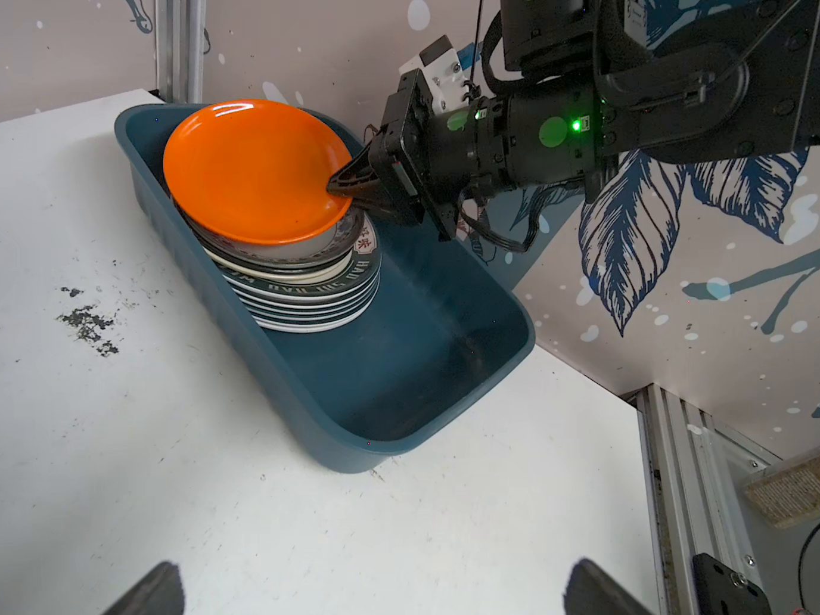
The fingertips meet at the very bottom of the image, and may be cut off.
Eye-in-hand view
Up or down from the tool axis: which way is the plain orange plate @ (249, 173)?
up
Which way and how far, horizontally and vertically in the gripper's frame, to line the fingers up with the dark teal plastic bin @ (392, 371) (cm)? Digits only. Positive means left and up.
(-2.1, -9.4)
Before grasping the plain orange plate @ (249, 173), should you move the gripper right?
no
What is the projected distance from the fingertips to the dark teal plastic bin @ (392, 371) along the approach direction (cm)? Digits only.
25.8
